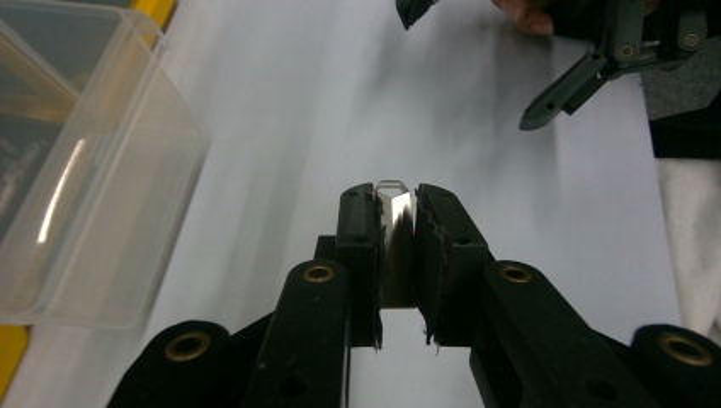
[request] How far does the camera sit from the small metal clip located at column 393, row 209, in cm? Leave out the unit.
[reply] 9.5
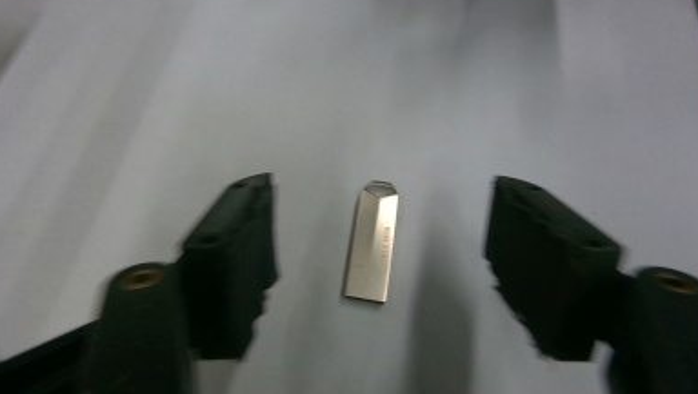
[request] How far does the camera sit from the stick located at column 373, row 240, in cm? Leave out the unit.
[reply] 12.4
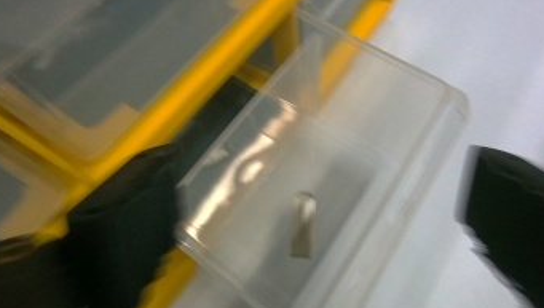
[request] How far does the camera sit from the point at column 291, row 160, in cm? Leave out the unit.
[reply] 24.5
